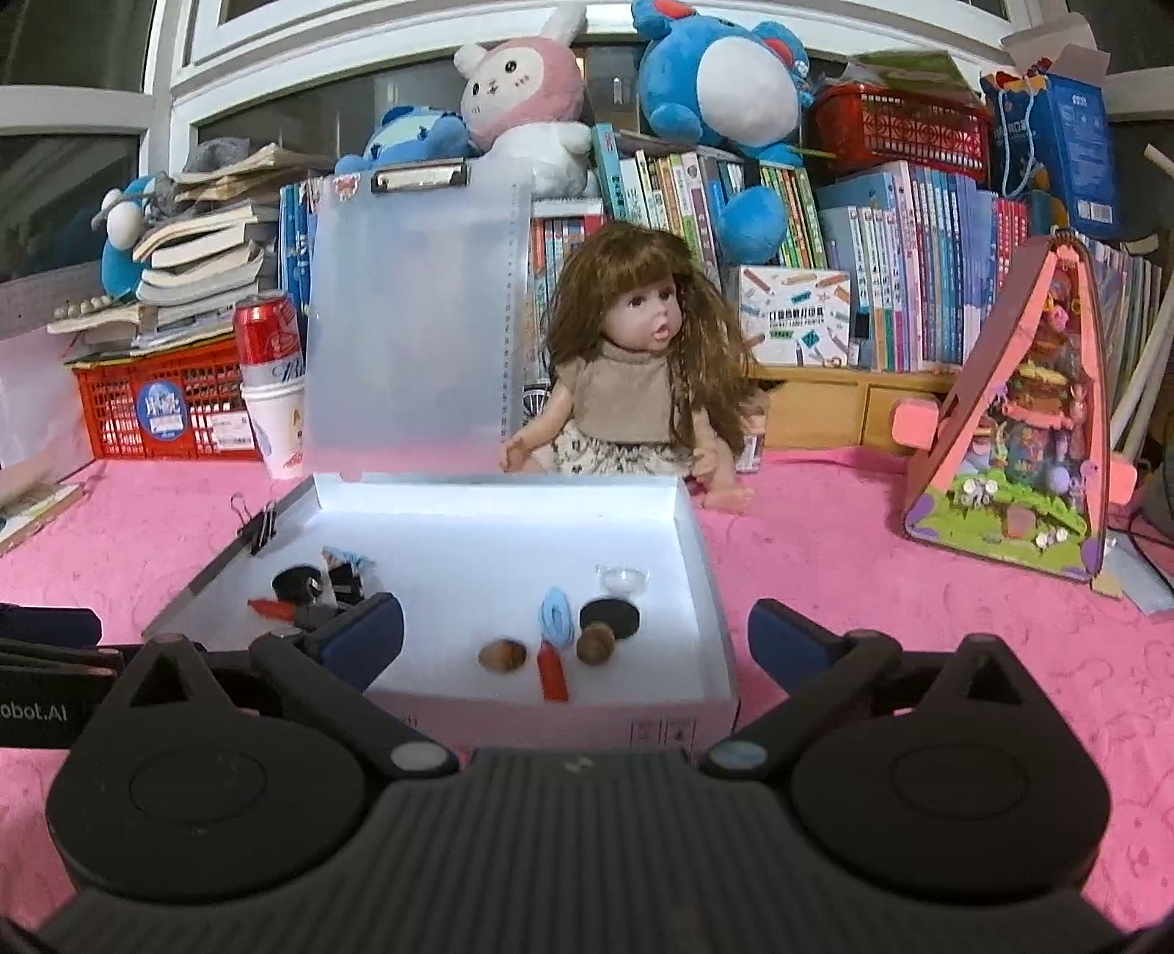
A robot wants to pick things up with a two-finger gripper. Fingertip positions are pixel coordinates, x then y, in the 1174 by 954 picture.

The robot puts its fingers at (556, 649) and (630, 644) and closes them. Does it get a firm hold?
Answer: Yes

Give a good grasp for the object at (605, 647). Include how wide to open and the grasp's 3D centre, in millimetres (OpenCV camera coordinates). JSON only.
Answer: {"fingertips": [[569, 647], [624, 660]], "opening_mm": 30, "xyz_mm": [8, 94, 265]}

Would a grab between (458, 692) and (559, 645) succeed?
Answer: No

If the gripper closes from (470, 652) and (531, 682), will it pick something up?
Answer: Yes

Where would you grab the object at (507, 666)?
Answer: [[502, 633], [518, 702]]

